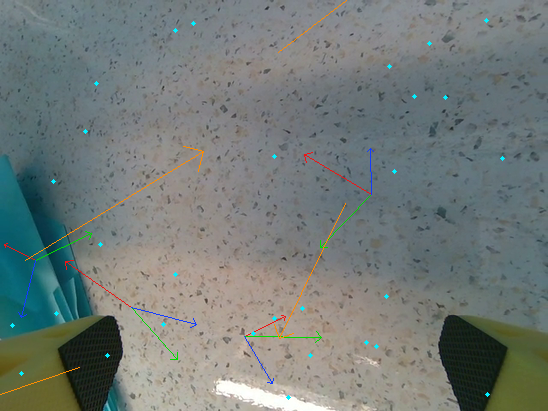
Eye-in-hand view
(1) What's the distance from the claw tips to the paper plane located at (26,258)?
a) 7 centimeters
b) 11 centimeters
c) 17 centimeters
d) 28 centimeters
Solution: c
